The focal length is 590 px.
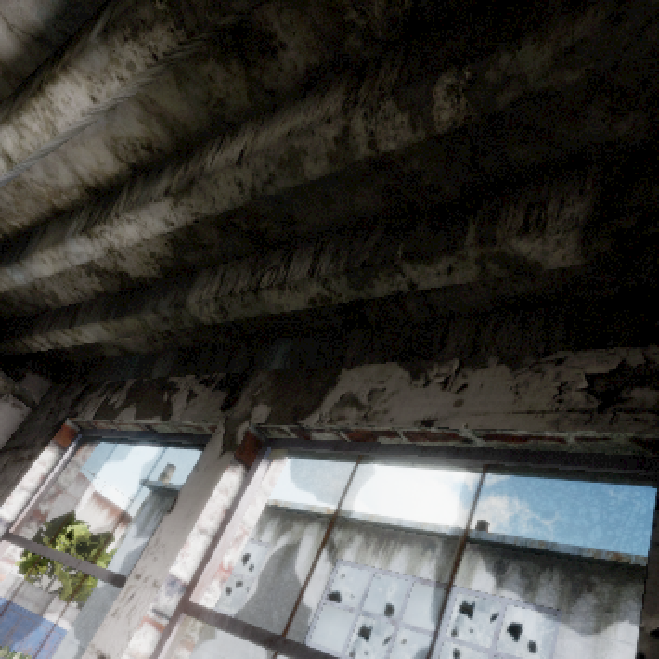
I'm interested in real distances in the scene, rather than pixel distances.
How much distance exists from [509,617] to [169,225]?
19.7m

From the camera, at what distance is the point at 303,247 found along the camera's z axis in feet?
7.83

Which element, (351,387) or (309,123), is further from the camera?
(351,387)

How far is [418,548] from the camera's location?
1367 cm

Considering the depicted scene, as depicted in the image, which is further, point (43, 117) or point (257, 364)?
point (257, 364)

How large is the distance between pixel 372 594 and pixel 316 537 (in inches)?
394

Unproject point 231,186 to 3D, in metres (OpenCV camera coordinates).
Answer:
(-0.34, -0.49, 2.07)

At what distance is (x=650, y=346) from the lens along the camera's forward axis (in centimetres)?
186

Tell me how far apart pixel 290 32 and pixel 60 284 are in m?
2.54

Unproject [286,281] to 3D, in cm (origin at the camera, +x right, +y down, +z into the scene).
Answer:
(-17, -19, 237)

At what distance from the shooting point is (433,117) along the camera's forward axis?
5.10 ft

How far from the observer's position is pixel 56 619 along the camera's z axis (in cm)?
4178

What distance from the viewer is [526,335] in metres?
2.15

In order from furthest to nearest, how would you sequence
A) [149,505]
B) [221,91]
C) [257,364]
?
1. [149,505]
2. [257,364]
3. [221,91]

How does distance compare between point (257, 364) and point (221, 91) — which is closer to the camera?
point (221, 91)

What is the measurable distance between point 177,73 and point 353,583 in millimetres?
24571

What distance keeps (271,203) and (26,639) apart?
4053 cm

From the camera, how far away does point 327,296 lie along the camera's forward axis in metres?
2.33

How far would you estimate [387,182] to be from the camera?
1997 millimetres

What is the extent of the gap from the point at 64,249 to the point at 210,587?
1.75 m

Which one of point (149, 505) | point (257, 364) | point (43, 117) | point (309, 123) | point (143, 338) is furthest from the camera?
point (149, 505)

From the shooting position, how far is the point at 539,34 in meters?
1.30

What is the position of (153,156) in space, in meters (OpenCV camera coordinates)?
(-0.71, -0.69, 2.37)
